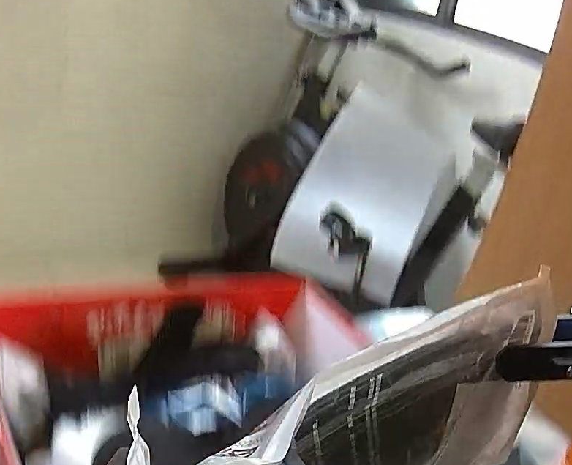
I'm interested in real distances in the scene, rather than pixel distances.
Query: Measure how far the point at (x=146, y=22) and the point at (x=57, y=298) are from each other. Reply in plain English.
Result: Between the point at (x=146, y=22) and the point at (x=57, y=298), the distance is 1.37 m.
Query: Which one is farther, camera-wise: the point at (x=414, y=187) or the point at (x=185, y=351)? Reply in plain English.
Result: Out of the point at (x=414, y=187) and the point at (x=185, y=351), the one further from the camera is the point at (x=414, y=187).
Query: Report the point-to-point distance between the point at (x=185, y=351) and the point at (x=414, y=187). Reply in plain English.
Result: Taking depth into account, the point at (x=185, y=351) and the point at (x=414, y=187) are 1.13 m apart.
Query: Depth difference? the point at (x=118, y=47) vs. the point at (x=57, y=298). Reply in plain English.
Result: Compared with the point at (x=57, y=298), the point at (x=118, y=47) is farther from the lens by 1.14 m.
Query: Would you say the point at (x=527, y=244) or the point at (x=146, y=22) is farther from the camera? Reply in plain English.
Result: Measured from the camera, the farther of the point at (x=527, y=244) and the point at (x=146, y=22) is the point at (x=146, y=22).
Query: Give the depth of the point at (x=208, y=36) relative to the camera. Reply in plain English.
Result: The distance between the lens and the point at (x=208, y=36) is 1.69 m.
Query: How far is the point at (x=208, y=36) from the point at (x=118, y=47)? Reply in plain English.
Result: distance from the point at (x=208, y=36) to the point at (x=118, y=47) is roughly 0.30 m
